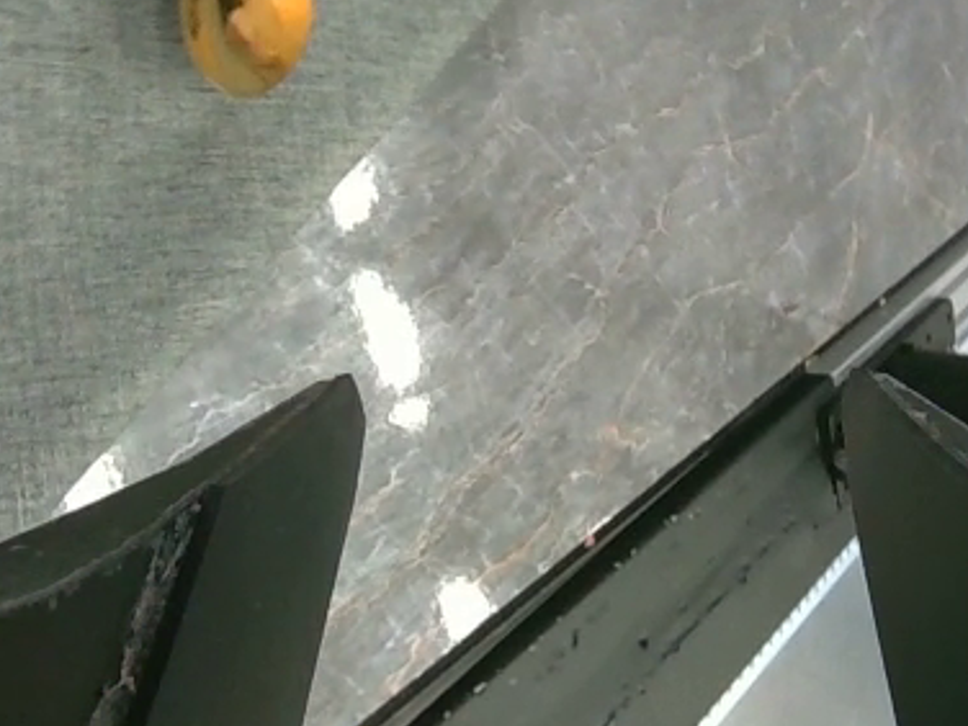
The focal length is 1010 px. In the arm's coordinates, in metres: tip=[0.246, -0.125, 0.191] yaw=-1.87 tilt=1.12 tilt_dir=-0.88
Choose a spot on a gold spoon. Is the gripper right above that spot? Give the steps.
Gold spoon: pixel (248, 3)
Spot straight below the gripper: (84, 329)
Offset right in the picture: about 0.034 m
Offset up in the picture: about 0.090 m
Picture right, in the arm's axes = (cos(yaw), sin(yaw)) = (cos(-1.87), sin(-1.87)) = (-0.295, -0.956)
Picture up, in the arm's axes = (-sin(yaw), cos(yaw)) = (0.956, -0.295)
Move = offset right * picture right + offset up * picture up = 0.034 * (-0.295, -0.956) + 0.090 * (0.956, -0.295) = (0.076, -0.059) m
Goal = tip + move = (0.246, -0.125) + (0.076, -0.059) = (0.322, -0.184) m
Distance to move = sqrt(0.076^2 + (-0.059)^2) = 0.096 m
Lined up (within 0.02 m)? 0.096 >= 0.02, so no
